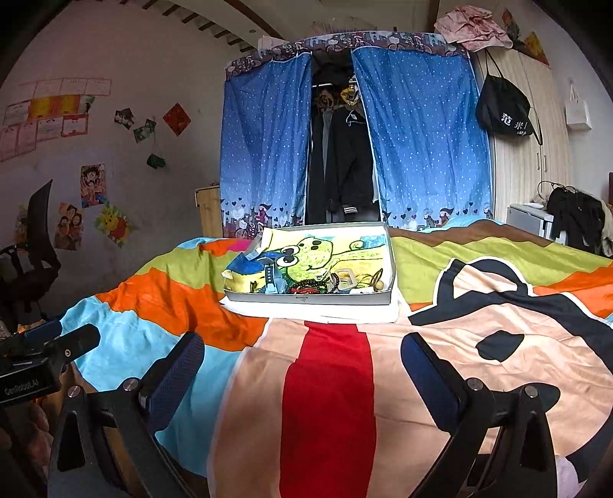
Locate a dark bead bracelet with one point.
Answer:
(310, 285)

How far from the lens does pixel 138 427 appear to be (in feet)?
0.14

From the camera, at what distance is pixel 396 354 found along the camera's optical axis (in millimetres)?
320

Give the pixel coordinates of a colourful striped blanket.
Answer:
(498, 326)

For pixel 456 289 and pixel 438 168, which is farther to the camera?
pixel 438 168

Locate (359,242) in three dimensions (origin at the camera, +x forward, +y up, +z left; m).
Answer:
(0.575, 0.062, -0.143)

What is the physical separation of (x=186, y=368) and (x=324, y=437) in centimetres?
19.8

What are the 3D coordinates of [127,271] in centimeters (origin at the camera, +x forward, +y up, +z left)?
(179.0, -3.8, 165.8)

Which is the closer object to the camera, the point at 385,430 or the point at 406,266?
the point at 385,430

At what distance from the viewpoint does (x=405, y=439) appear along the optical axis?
17.5 centimetres

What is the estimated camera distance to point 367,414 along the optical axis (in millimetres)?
219

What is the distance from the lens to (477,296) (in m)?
0.38

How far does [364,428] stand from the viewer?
202 mm

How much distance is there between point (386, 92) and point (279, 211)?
940mm

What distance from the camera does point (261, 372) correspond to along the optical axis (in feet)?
1.03

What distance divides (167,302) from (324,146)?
1.12m

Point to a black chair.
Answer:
(30, 249)

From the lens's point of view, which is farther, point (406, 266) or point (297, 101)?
point (297, 101)

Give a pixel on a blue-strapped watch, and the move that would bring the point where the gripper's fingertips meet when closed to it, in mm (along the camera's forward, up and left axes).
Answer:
(271, 277), offset (335, 16, 62)

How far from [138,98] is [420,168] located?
261.7 centimetres

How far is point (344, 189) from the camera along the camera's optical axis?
1.27 m
